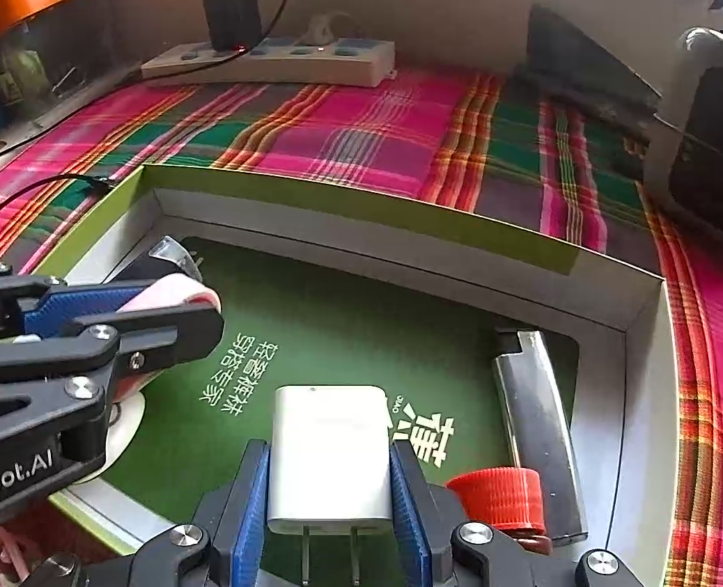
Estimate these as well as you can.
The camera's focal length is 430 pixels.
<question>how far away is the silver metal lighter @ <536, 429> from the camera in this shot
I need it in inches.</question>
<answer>4.8</answer>
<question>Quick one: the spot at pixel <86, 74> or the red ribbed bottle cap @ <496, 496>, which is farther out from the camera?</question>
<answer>spot at pixel <86, 74></answer>
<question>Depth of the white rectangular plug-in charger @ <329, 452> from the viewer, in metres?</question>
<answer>0.106</answer>
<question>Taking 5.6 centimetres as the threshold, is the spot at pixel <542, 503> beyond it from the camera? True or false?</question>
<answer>True</answer>
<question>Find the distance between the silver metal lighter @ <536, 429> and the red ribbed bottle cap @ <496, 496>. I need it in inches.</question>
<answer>1.4</answer>
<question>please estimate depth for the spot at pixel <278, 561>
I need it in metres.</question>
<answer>0.106</answer>
